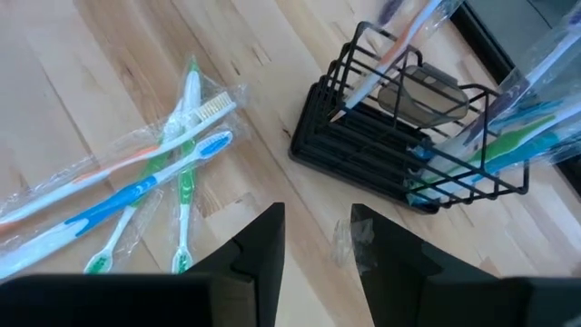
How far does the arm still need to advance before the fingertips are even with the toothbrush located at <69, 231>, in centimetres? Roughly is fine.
7 centimetres
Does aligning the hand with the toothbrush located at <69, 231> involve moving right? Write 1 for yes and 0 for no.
0
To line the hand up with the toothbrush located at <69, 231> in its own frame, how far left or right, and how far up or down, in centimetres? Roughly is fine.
left by 16 centimetres, then down by 5 centimetres
